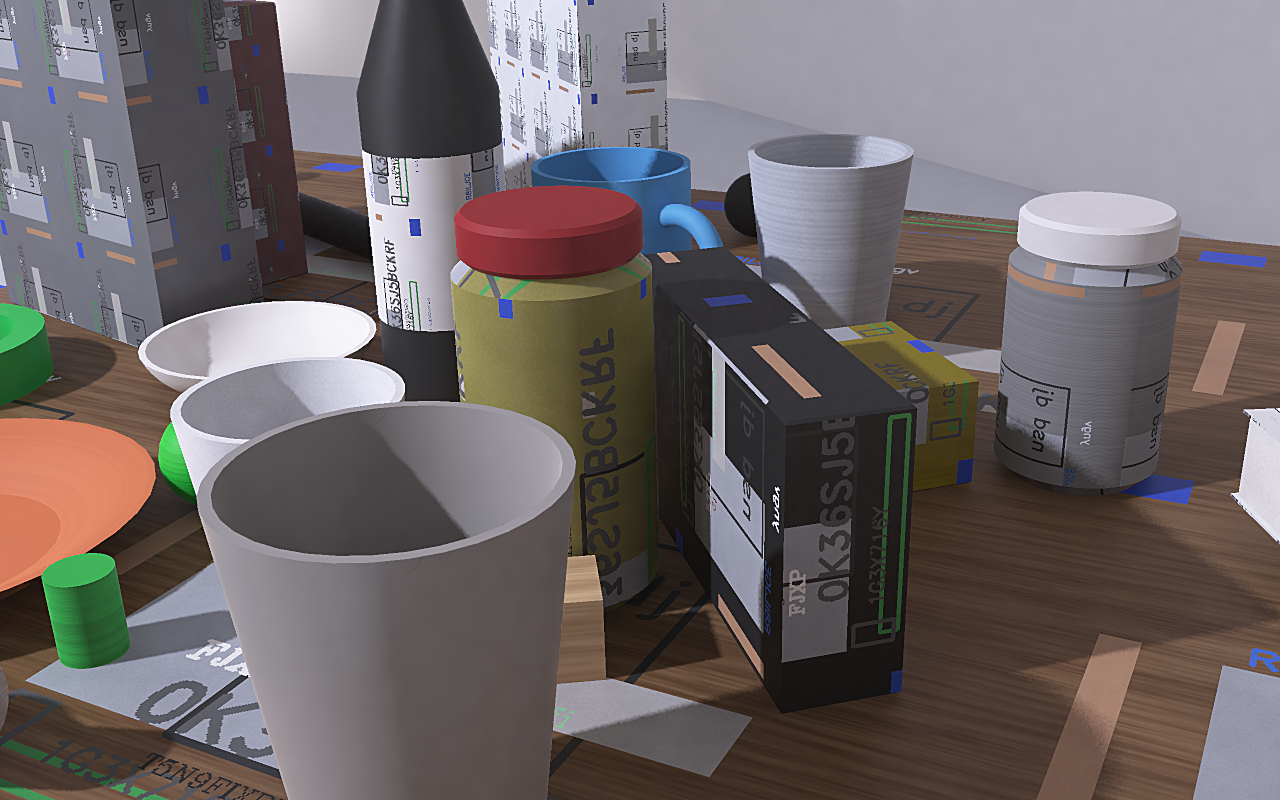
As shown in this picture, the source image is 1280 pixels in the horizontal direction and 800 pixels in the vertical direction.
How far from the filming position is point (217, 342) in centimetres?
67.2

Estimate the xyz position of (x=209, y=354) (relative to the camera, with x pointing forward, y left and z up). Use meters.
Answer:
(0.666, 0.208, 0.022)

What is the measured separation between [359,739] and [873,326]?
1.106 ft

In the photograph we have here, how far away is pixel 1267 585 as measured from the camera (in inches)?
18.00

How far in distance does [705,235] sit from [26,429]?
0.958ft

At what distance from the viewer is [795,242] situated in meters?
0.621

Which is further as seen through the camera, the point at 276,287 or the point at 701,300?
the point at 276,287

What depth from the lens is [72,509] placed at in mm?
517

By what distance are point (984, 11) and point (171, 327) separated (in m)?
3.722

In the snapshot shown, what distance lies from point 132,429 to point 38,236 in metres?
0.188

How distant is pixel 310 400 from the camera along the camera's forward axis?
458mm

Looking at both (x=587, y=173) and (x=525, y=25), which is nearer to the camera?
(x=587, y=173)

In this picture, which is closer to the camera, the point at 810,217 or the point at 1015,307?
the point at 1015,307

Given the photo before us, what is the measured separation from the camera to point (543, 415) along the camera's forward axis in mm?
414

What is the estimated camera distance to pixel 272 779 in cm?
37.6

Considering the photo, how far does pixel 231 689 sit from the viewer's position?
1.365 feet

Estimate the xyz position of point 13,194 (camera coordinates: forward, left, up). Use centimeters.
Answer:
(73.4, 33.4, 11.0)
